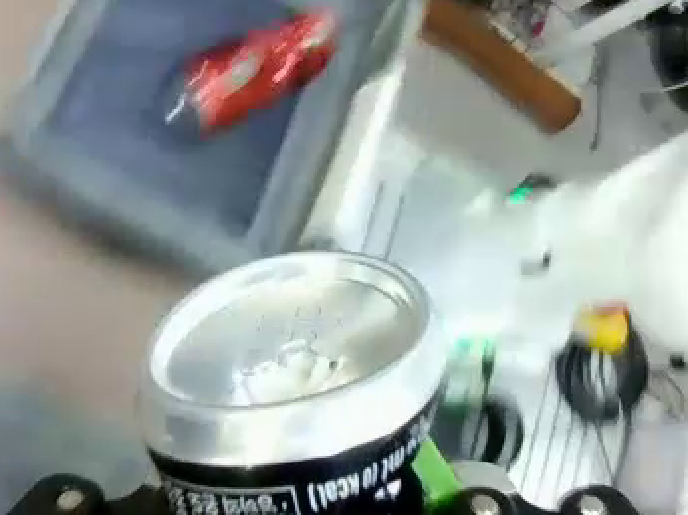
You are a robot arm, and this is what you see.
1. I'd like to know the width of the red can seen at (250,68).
Best guess: 5.8 cm.
